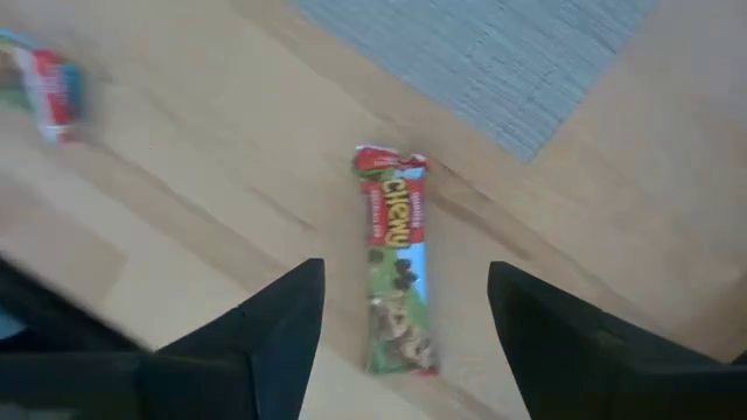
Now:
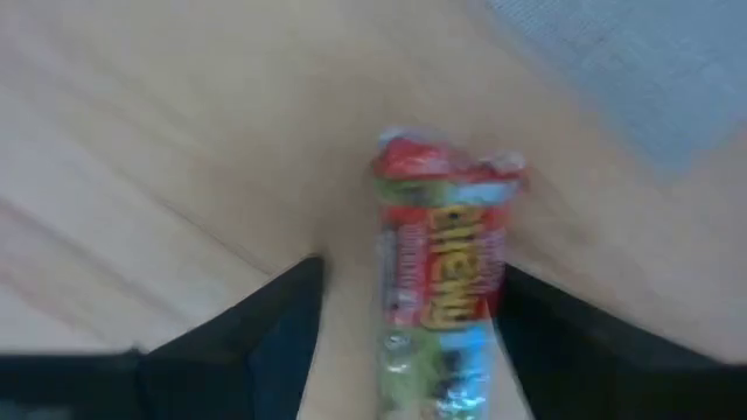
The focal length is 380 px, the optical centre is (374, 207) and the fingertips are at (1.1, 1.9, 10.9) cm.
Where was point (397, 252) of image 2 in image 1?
[369, 205]
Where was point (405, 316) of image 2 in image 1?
[375, 240]
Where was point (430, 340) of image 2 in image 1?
[388, 254]
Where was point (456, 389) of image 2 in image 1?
[406, 283]
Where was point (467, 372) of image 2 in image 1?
[411, 273]
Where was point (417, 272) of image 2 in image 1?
[380, 215]
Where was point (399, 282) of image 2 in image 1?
[371, 221]
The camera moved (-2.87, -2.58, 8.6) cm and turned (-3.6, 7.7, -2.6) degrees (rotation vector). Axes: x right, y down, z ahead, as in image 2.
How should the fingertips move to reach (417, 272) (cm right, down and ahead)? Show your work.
In image 1: (380, 215)
Lens distortion: small
Corrected for the turn = (380, 215) rotated by (3.6, -7.7, 2.6) degrees = (329, 190)
Shift in x = 329 − 417 = -88 px
Pixels from centre = 329 − 374 = -45 px
Depth = (focal length × move right − pixels from centre × move ahead) ÷ shift = (380 × (-2.87) − (-45) × 8.6) ÷ (-88) = (-1090.6 − (-387)) ÷ (-88) = -703.6 ÷ (-88) = 8.0 cm
Right of the camera = (x − centre x) × depth ÷ focal length = (417 − 374) × 8.0 ÷ 380 = 0.9 cm
Down from the camera = (y − centre y) × depth ÷ focal length = (272 − 207) × 8.0 ÷ 380 = 1.4 cm
From the fingertips = (right, down, depth) − fingertips = (0.9, 1.4, 8.0) − (1.1, 1.9, 10.9) = (-0.2, -0.5, -2.9) cm
Between the fingers? maybe
